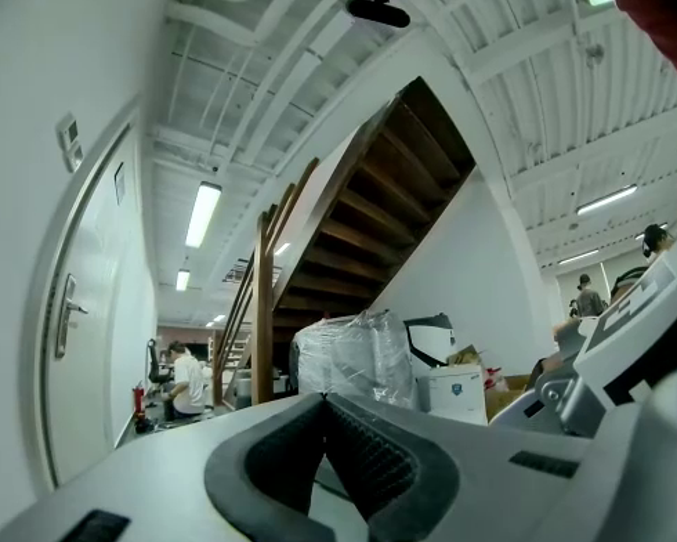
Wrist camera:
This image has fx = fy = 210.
How much more distant than the point at (506, 371) is the point at (394, 309) in feet? A rough figure will do. Use a full sentence.
The depth of the point at (394, 309) exceeds that of the point at (506, 371) by 3 feet.
Find the distance between the point at (290, 315) and the camera. Answer in feet. A rough figure will do. Use a full sentence.
The point at (290, 315) has a depth from the camera of 8 feet.
Which sits closer to the camera, the point at (339, 351) or the point at (482, 286), in this frame? Use a full sentence.
Looking at the point at (339, 351) and the point at (482, 286), the camera sits closer to the point at (339, 351).
Please compare the point at (319, 242) and the point at (368, 342) and say which is nearer to the camera. Use a full sentence.
From the camera's viewpoint, the closer of the point at (319, 242) and the point at (368, 342) is the point at (368, 342).
Estimate, in the real 3D scene, the distance from the point at (319, 242) to the point at (290, 315). Answer in feet. A rough figure will do. Use a full sentence.
The 3D distance between the point at (319, 242) and the point at (290, 315) comes to 3 feet.
